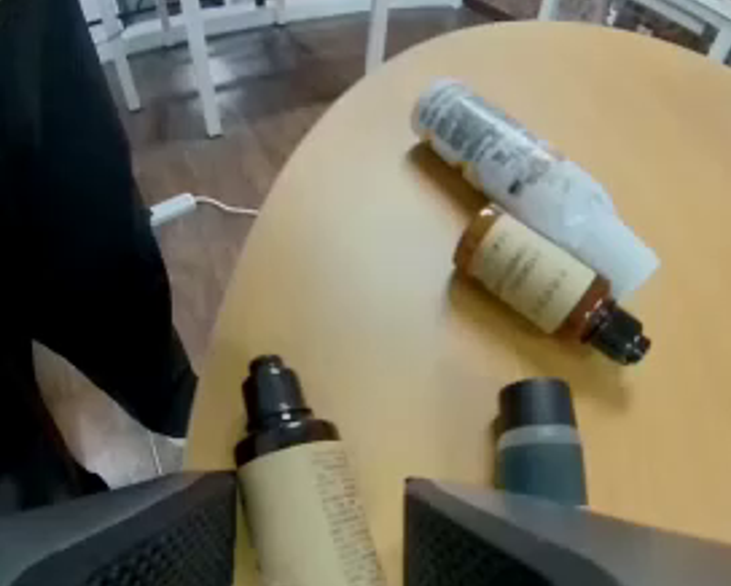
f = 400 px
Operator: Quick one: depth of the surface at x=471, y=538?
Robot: It's about 7.0 cm away.
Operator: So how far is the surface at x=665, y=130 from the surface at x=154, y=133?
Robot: 174.2 cm
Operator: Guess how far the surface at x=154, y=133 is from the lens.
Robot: Depth: 149.4 cm.
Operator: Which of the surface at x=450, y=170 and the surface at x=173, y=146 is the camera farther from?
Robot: It would be the surface at x=173, y=146.
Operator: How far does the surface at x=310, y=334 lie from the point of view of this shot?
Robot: Close to 15.2 cm.
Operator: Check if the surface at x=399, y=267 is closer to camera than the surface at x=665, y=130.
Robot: yes
